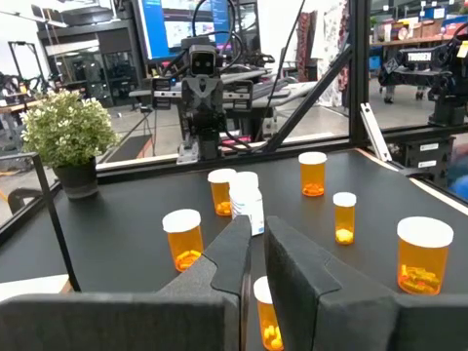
- Work out how far left or right the cap located at (181, 219) is from the claw. (in centimetres) Round it. Don't use digits.
- six centimetres left
- The white bottle — how far ahead of the fingertips along the approach axis (centimetres)? Round it. Don't use digits.
- thirty centimetres
- What forward distance along the gripper's pointing direction separates the fingertips from the cap located at (181, 219) (centimetres)? Round it. Don't use digits.
- twenty-five centimetres
